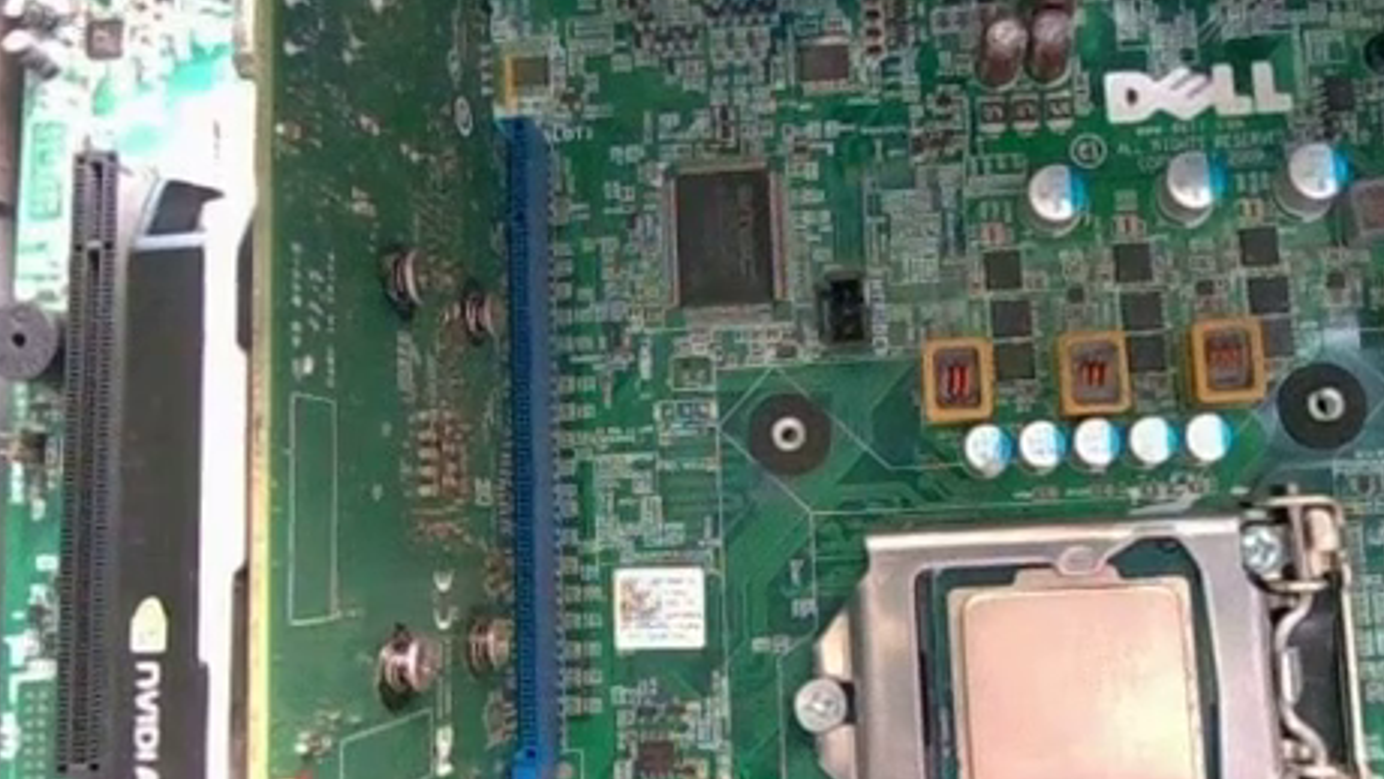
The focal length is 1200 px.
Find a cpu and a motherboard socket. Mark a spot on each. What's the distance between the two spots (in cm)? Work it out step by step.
Cpu: pixel (1075, 693), depth: about 15.7 cm
Motherboard socket: pixel (1301, 696), depth: about 15.8 cm
Gap in the image plane: about 3.1 cm
Depth gap = 15.8 - 15.7 = 0.1 cm
Distance = sqrt(gap in the image plane^2 + depth gap^2) = sqrt(3.1^2 + 0.1^2) = 3.1 cm
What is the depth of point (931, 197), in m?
0.172
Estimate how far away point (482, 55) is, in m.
0.159
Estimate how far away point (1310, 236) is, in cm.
16.7
